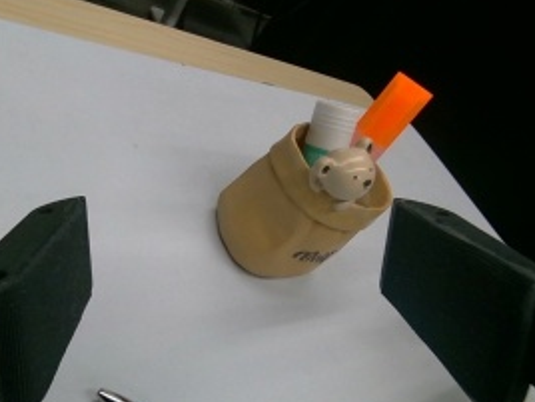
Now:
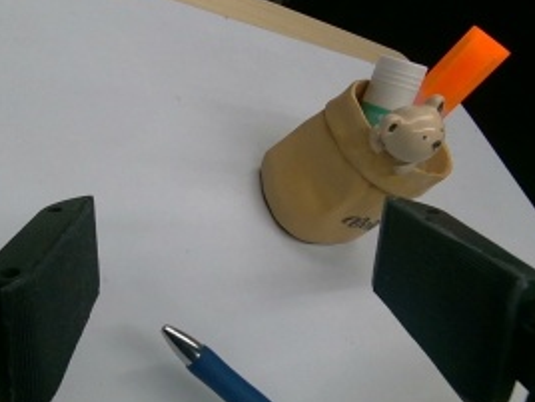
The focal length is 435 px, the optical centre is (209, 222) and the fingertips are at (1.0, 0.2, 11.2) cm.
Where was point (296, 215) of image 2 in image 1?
[249, 251]
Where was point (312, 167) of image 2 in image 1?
[260, 206]
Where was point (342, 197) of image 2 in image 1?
[289, 233]
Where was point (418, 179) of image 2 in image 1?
[358, 213]
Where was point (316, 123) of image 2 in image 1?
[262, 165]
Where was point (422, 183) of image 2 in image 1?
[362, 217]
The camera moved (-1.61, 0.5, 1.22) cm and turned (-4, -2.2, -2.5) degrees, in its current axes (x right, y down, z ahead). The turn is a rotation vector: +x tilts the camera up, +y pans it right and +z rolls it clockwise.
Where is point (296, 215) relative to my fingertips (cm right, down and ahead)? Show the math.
Same point in image 1: (249, 251)
Lens distortion: small
With the camera's turn undone = (249, 251) rotated by (4, 2.2, 2.5) degrees = (265, 223)
Shift in x = 265 - 296 = -31 px
Pixels from centre = 265 - 209 = 56 px
Depth = (focal length · move right - pixels from centre · move ahead) / shift = (435 · (-1.61) - 56 · 1.22) / (-31) = (-700.35 - 68.32) / (-31) = -768.67 / (-31) = 24.8 cm
Right of the camera = (x - centre x) · depth / focal length = (296 - 209) · 24.8 / 435 = 5.0 cm
Down from the camera = (y - centre y) · depth / focal length = (215 - 222) · 24.8 / 435 = -0.4 cm
Offset = (right, down, depth) - fingertips = (5.0, -0.4, 24.8) - (1.0, 0.2, 11.2) = (4.0, -0.6, 13.6) cm
If I closed now, would that point be between the fingertips? no
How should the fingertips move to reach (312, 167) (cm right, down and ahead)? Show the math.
Same point in image 1: (260, 206)
Lens distortion: small
With the camera's turn undone = (260, 206) rotated by (4, 2.2, 2.5) degrees = (279, 178)
Shift in x = 279 - 312 = -33 px
Pixels from centre = 279 - 209 = 70 px
Depth = (focal length · move right - pixels from centre · move ahead) / shift = (435 · (-1.61) - 70 · 1.22) / (-33) = (-700.35 - 85.4) / (-33) = -785.75 / (-33) = 23.8 cm
Right of the camera = (x - centre x) · depth / focal length = (312 - 209) · 23.8 / 435 = 5.6 cm
Down from the camera = (y - centre y) · depth / focal length = (167 - 222) · 23.8 / 435 = -3.0 cm
Offset = (right, down, depth) - fingertips = (5.6, -3.0, 23.8) - (1.0, 0.2, 11.2) = (4.6, -3.2, 12.6) cm
If I closed now, would that point be between the fingertips? no
